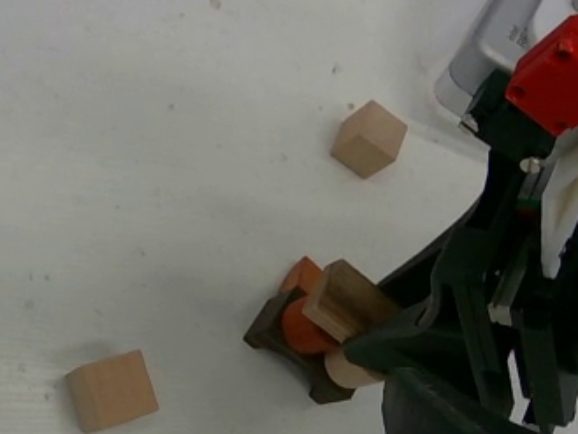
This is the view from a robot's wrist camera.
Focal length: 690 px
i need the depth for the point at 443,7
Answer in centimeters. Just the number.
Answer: 52.9
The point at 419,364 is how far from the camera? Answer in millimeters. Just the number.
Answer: 303
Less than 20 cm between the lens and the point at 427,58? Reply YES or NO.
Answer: NO
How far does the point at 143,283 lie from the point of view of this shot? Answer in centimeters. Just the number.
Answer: 35.1
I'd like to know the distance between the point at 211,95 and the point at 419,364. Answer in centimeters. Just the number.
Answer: 20.5
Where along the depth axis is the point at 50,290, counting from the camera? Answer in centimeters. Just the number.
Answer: 32.4
